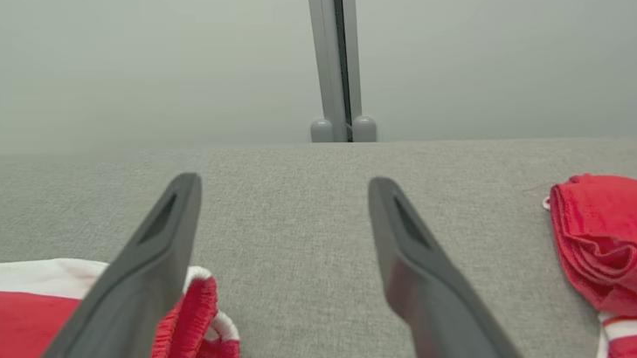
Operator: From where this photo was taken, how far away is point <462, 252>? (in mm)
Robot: 281
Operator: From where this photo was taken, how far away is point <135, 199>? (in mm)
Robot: 375
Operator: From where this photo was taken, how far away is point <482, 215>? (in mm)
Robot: 309
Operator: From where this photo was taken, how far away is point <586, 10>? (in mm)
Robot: 571
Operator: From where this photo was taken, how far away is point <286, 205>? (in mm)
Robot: 342
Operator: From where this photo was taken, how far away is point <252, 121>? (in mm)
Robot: 746
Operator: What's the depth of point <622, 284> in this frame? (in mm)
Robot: 204
